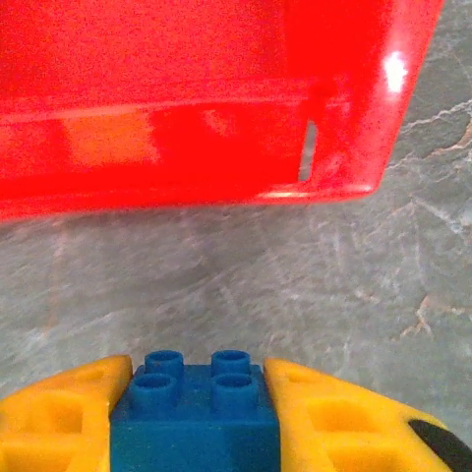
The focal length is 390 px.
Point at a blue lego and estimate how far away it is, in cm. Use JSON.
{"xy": [183, 418], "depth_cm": 6.2}
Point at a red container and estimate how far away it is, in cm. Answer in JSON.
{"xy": [26, 108], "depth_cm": 7.0}
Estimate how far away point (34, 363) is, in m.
0.116
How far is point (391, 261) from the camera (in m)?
0.108
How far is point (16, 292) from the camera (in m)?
0.117
